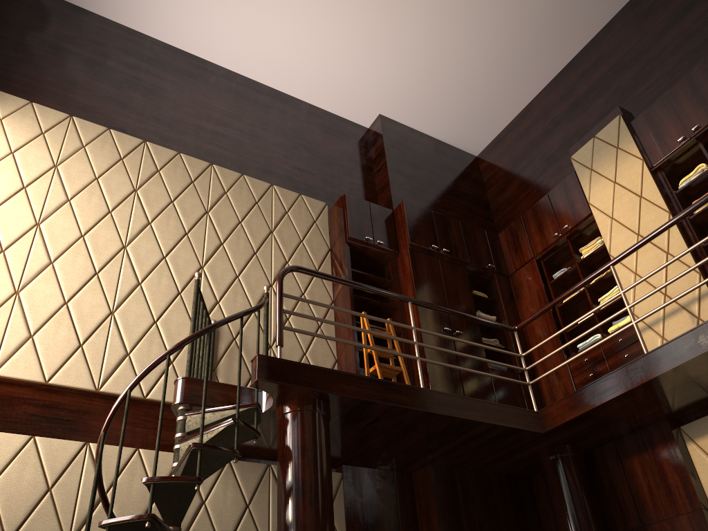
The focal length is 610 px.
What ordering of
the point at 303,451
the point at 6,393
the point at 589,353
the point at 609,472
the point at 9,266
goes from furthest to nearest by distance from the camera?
the point at 589,353, the point at 609,472, the point at 9,266, the point at 6,393, the point at 303,451

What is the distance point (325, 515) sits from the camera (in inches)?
128

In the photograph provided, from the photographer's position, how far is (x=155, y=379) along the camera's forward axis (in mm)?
4180

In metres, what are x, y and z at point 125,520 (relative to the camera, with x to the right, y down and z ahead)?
(-1.05, 1.17, 2.81)

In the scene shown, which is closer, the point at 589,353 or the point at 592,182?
the point at 589,353

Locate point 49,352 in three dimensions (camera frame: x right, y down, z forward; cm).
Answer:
(-194, 56, 390)

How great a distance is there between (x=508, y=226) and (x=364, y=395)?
133 inches

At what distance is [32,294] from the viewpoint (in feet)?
13.3

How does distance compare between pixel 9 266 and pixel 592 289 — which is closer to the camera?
pixel 9 266

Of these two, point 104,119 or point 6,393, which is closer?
point 6,393

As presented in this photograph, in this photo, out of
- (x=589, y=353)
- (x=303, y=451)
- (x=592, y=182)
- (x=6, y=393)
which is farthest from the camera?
(x=592, y=182)

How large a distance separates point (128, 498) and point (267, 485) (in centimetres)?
92

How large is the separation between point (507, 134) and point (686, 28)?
7.42ft

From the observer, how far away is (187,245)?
494 centimetres

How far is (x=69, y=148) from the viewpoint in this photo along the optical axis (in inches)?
191

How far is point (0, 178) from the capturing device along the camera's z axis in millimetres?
4403

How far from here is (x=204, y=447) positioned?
10.0ft

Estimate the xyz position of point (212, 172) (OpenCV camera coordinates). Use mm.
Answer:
(-1278, -841, 5543)

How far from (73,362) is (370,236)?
2.79 m

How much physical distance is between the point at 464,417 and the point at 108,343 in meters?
2.44

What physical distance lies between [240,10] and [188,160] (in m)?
1.71

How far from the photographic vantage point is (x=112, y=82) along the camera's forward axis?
18.2ft

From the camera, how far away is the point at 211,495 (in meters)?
3.94
